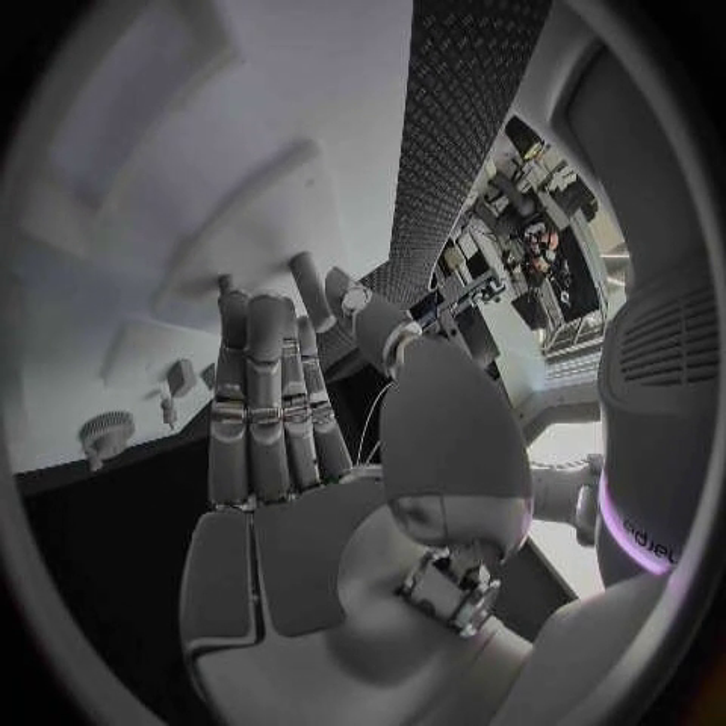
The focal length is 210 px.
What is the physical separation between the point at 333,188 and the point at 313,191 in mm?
13

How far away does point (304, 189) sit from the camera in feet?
0.283

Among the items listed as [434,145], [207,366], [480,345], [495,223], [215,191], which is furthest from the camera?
[495,223]

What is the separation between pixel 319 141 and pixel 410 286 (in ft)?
1.173

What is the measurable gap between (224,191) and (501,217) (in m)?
2.550

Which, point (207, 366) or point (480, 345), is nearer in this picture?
point (207, 366)

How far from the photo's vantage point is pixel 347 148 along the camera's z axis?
0.080 metres

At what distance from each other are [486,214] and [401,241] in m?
2.299

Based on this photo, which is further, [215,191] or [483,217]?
[483,217]

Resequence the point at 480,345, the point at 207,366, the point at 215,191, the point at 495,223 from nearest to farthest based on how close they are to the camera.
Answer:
the point at 215,191
the point at 207,366
the point at 480,345
the point at 495,223

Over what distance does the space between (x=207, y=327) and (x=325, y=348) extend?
0.300 metres

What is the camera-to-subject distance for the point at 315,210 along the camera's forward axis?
10.3 centimetres

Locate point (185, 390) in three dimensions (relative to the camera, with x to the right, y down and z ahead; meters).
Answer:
(-0.133, 0.018, 0.122)

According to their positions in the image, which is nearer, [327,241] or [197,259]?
[197,259]

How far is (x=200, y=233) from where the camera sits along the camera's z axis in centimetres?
6.9

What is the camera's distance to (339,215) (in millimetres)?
120

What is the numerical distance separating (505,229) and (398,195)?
2411 mm

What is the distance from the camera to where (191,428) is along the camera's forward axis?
294 millimetres

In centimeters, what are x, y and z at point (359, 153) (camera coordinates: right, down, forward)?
(0.1, -8.9, 8.6)

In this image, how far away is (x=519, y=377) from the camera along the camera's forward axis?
9.269ft

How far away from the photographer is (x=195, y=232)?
0.066m

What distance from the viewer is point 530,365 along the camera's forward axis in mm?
2705

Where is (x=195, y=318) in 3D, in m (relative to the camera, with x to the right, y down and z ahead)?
(-0.107, -0.023, 0.108)
